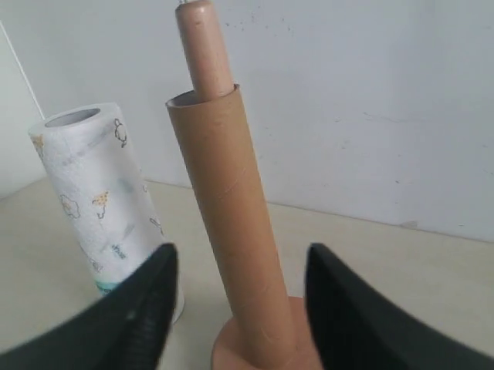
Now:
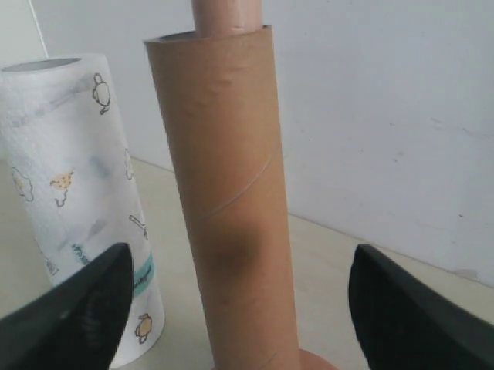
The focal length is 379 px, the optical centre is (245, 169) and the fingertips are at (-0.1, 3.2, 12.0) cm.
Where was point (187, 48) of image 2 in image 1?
[194, 109]
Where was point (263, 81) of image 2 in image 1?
[238, 118]
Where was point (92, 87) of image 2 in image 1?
[114, 129]
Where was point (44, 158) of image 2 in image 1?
[86, 184]
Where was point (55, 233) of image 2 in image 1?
[98, 239]
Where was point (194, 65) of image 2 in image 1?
[199, 117]
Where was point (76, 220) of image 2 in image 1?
[113, 227]
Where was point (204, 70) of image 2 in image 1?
[205, 119]
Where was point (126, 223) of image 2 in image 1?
[148, 224]
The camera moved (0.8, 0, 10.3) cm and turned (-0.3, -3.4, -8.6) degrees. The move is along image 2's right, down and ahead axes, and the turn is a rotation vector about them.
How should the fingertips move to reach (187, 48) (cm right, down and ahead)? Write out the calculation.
In image 1: (194, 109)
Lens distortion: small
Without the rotation = (194, 109) rotated by (0.3, 3.4, 8.6) degrees = (226, 102)
Shift in y = 102 - 48 = 54 px
Pixels from centre = 102 - 169 = -67 px
Depth = (focal length * move down - pixels from centre * move ahead) / shift = (379 * 0 - (-67) * 10.3) / 54 = (0 - (-690.1)) / 54 = 690.1 / 54 = 12.8 cm
Right of the camera = (x - centre x) * depth / focal length = (187 - 245) * 12.8 / 379 = -2.0 cm
Down from the camera = (y - centre y) * depth / focal length = (48 - 169) * 12.8 / 379 = -4.1 cm
From the fingertips = (right, down, depth) - fingertips = (-2.0, -4.1, 12.8) - (-0.1, 3.2, 12.0) = (-1.9, -7.3, 0.8) cm
Between the fingers? no
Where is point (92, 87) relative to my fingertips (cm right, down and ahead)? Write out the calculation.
In image 1: (114, 129)
Lens distortion: small
Without the rotation = (114, 129) rotated by (0.3, 3.4, 8.6) degrees = (146, 111)
Shift in x = 146 - 92 = 54 px
Pixels from centre = 146 - 245 = -99 px
Depth = (focal length * move right - pixels from centre * move ahead) / shift = (379 * 0.8 - (-99) * 10.3) / 54 = (303.2 - (-1019.7)) / 54 = 1322.9 / 54 = 24.5 cm
Right of the camera = (x - centre x) * depth / focal length = (92 - 245) * 24.5 / 379 = -9.9 cm
Down from the camera = (y - centre y) * depth / focal length = (87 - 169) * 24.5 / 379 = -5.3 cm
From the fingertips = (right, down, depth) - fingertips = (-9.9, -5.3, 24.5) - (-0.1, 3.2, 12.0) = (-9.8, -8.5, 12.5) cm
Between the fingers? no
